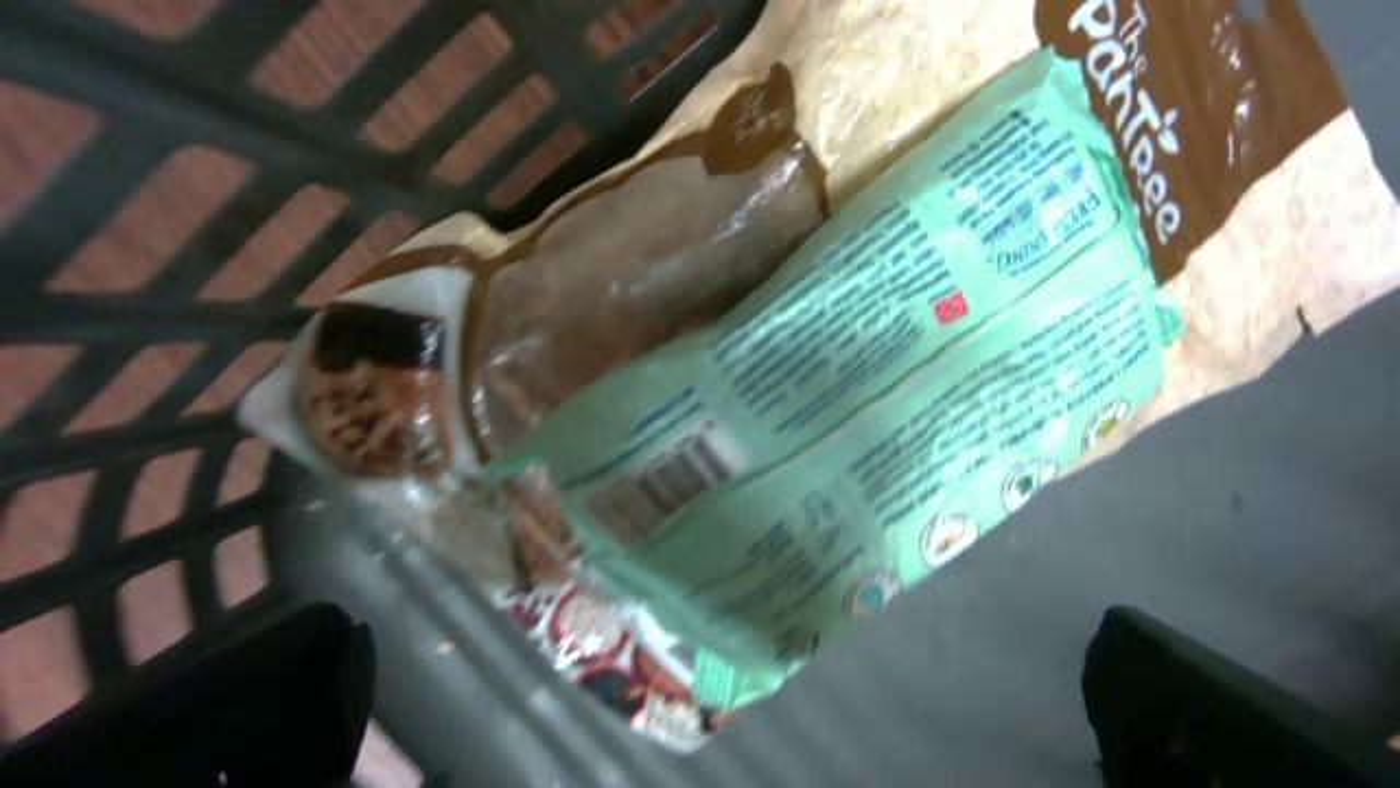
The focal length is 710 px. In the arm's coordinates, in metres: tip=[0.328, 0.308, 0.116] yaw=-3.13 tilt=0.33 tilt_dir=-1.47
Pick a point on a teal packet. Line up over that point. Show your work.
Teal packet: pixel (795, 458)
Going straight down, the gripper lands at: (702, 557)
Gap right in the image ≈ 0.016 m
Gap up in the image ≈ 0.019 m
Image right, in the arm's axes = (cos(yaw), sin(yaw)) = (cos(-3.13), sin(-3.13)) = (-1.000, -0.012)
Image up, in the arm's axes = (-sin(yaw), cos(yaw)) = (0.012, -1.000)
Move = gap right × image right + gap up × image up = 0.016 × (-1.000, -0.012) + 0.019 × (0.012, -1.000) = (-0.016, -0.019) m
Goal = tip + move = (0.328, 0.308) + (-0.016, -0.019) = (0.312, 0.289) m
Distance to move = √((-0.016)² + (-0.019)²) = 0.025 m
Lined up before the move (within 0.02 m)? 0.025 ≥ 0.02, so no
